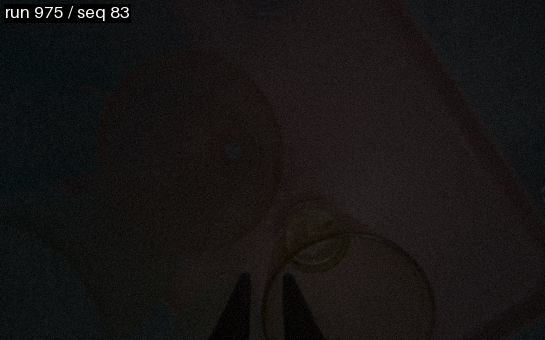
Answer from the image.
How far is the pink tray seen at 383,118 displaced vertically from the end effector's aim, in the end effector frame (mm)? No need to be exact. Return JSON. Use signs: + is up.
{"up_mm": 59}
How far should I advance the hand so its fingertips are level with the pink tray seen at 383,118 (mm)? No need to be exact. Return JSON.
{"estimate_mm": 84}
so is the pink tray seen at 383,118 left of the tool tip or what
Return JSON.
{"estimate": false}
